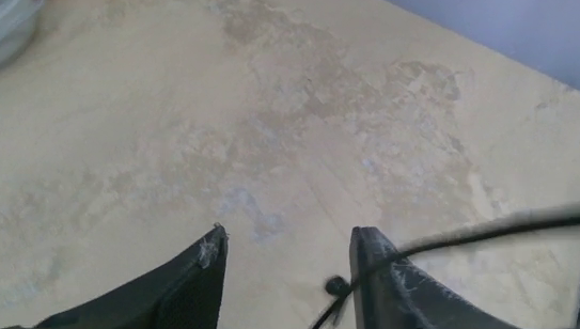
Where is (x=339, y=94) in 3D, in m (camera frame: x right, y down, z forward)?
(0.051, -0.071, 0.466)

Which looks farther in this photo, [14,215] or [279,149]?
[279,149]

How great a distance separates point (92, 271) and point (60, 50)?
24.0cm

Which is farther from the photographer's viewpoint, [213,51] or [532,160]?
[213,51]

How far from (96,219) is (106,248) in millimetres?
26

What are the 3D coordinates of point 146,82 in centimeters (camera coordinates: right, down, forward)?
(-13.6, -7.8, 44.7)

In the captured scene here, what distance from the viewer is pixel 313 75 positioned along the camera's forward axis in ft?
1.566

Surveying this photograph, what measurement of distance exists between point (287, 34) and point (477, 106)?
0.222 metres

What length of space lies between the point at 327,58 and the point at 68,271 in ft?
1.044

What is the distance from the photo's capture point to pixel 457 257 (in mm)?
369

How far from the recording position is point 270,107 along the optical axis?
0.445m

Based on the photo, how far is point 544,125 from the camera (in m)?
0.471

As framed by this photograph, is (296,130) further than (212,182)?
Yes

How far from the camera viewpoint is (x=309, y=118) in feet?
1.454

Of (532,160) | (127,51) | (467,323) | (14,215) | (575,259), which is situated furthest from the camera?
(127,51)

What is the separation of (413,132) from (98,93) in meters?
0.300

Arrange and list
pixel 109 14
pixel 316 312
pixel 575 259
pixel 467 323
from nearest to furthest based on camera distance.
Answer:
pixel 467 323
pixel 316 312
pixel 575 259
pixel 109 14

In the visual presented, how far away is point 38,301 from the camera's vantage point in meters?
0.321

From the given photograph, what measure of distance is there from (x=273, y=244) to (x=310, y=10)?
0.307 meters

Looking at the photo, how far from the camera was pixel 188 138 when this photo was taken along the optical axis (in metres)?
0.413

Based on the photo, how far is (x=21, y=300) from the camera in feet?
1.051

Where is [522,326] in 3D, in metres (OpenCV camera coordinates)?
(0.179, 0.125, 0.340)

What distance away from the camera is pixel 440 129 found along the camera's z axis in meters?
0.452
